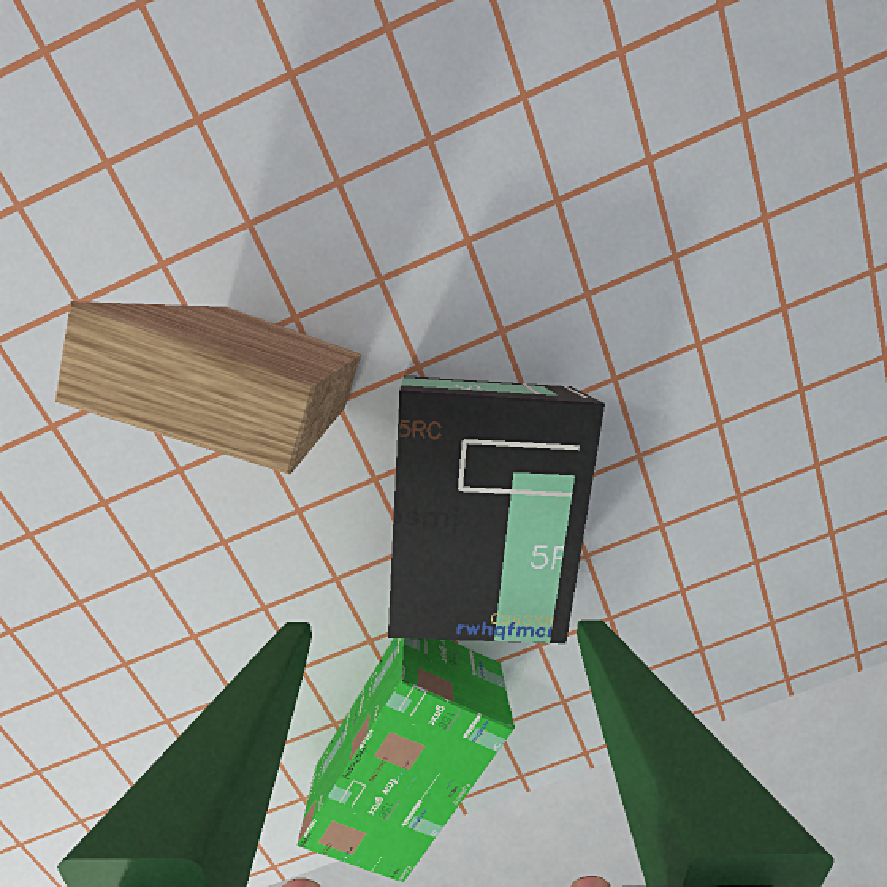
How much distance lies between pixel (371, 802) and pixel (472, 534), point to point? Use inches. 5
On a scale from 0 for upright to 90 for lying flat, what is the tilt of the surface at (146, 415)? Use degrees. 90
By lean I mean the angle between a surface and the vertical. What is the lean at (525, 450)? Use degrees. 90
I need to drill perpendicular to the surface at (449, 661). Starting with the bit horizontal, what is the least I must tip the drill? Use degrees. 0
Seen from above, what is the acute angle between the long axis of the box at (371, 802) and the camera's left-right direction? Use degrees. 61
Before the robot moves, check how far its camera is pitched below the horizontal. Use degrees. 75
